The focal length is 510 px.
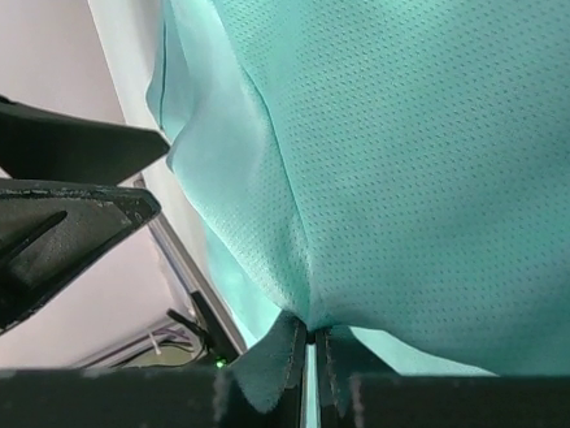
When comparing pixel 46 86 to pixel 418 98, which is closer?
pixel 418 98

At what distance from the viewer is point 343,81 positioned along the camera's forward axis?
14.2cm

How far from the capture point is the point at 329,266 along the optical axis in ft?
0.457

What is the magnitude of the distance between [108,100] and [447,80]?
54.9cm

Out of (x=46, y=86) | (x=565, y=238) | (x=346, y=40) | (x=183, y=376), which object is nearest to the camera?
(x=183, y=376)

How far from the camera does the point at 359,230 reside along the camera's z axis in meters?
0.138

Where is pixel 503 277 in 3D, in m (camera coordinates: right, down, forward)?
(0.053, 0.015, 0.116)

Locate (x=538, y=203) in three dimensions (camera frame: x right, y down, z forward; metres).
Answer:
(0.058, -0.003, 0.109)

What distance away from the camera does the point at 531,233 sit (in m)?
0.110

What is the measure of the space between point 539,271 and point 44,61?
569 mm

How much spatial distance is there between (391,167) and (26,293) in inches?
6.98

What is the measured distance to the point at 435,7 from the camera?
11.7 centimetres

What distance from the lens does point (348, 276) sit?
13.7 cm

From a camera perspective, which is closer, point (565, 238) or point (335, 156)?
point (565, 238)

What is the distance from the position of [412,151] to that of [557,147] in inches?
1.43

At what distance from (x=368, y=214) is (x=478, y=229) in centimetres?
3.1

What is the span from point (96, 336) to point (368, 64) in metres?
0.758

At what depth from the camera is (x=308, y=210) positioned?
14.7 cm

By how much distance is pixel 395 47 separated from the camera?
0.424 feet

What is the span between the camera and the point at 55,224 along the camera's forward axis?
0.218m

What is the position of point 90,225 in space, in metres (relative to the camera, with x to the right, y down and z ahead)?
(-0.086, 0.005, 0.223)

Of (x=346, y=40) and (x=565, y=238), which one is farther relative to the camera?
(x=346, y=40)

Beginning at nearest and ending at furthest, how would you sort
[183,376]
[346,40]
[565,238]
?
[183,376]
[565,238]
[346,40]
